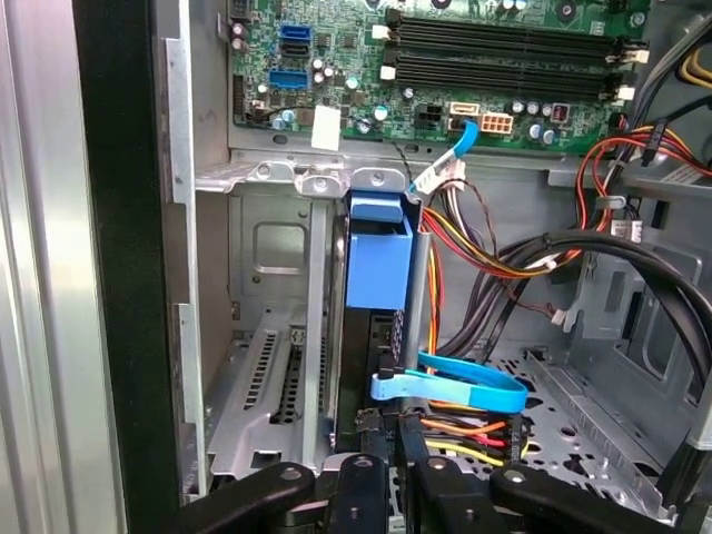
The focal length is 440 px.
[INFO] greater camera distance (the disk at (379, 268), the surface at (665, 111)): surface at (665, 111)
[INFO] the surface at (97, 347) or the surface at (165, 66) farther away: surface at (97, 347)
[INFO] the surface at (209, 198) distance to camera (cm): 25
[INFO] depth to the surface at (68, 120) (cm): 28
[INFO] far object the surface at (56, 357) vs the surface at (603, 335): surface at (56, 357)
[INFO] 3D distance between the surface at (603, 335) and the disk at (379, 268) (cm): 20
